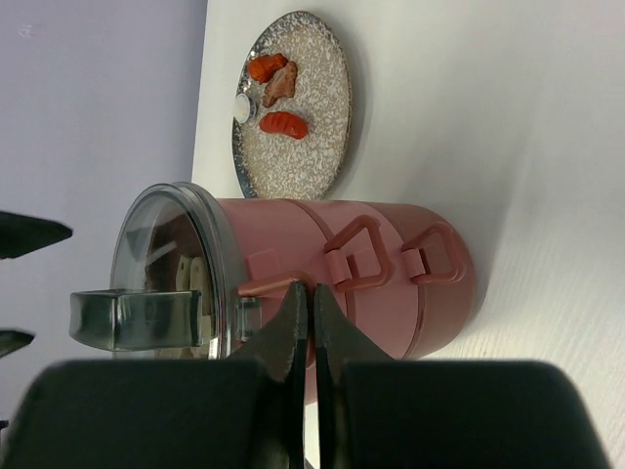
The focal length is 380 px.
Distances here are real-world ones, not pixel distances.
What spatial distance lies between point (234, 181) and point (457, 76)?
0.42 metres

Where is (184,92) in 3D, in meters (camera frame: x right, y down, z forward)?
(-0.272, -0.301, 0.782)

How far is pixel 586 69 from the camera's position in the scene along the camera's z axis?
0.860 feet

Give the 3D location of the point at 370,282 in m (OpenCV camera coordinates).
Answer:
(0.029, 0.023, 0.203)

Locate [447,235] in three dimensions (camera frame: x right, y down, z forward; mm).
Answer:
(95, -2, 276)

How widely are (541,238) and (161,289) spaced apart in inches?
10.89

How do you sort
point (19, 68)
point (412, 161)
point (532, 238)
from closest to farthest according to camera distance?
point (532, 238)
point (412, 161)
point (19, 68)

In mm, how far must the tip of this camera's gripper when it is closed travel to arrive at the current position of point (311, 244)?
63

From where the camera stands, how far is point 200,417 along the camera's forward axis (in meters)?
0.03

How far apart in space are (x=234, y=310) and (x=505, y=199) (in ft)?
0.79

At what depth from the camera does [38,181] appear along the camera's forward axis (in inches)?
26.86

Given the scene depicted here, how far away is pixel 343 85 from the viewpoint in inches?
16.99

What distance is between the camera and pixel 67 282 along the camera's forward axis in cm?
77.4

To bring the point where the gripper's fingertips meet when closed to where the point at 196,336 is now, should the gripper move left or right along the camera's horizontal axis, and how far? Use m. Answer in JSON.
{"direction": "left", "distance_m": 0.054}

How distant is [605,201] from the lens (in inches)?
10.12

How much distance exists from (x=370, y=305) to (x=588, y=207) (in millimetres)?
175

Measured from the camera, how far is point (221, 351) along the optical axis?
0.17 m

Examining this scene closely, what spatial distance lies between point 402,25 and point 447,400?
420 millimetres

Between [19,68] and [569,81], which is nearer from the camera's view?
[569,81]

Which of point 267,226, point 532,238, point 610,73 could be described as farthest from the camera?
point 532,238

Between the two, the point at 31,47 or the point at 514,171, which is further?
the point at 31,47

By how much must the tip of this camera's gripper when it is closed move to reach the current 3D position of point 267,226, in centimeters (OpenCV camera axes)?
(-2.5, -2.6, 5.7)

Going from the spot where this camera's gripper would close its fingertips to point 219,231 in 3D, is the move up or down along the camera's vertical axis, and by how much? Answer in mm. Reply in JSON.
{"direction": "up", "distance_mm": 23}

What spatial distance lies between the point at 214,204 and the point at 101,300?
0.07 meters

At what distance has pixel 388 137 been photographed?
39.9 cm

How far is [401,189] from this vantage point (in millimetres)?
389

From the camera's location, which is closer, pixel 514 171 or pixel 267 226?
pixel 267 226
